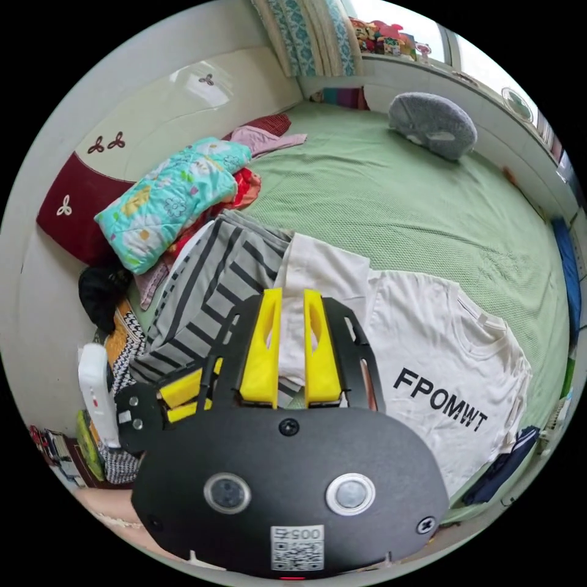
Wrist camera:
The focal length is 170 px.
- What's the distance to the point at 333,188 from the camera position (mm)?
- approximately 520 millimeters
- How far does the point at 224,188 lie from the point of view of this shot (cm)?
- approximately 48.4 centimeters
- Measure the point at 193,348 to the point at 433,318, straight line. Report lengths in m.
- approximately 0.509 meters
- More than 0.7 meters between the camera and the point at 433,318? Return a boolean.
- false
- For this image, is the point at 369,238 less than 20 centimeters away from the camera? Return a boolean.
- false
